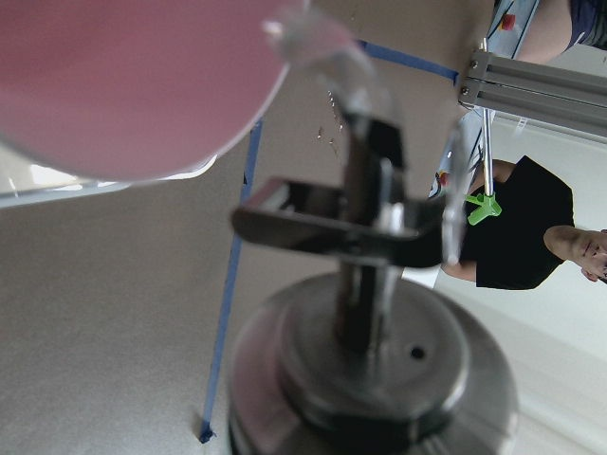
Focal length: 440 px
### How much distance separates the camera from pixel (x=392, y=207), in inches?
About 5.1 in

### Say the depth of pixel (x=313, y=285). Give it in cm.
About 17.3 cm

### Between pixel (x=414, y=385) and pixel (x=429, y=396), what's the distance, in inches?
About 0.2 in

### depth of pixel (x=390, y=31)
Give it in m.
About 0.377 m

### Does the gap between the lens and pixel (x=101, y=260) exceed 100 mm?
Yep

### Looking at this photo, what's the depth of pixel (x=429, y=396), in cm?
About 13.3 cm

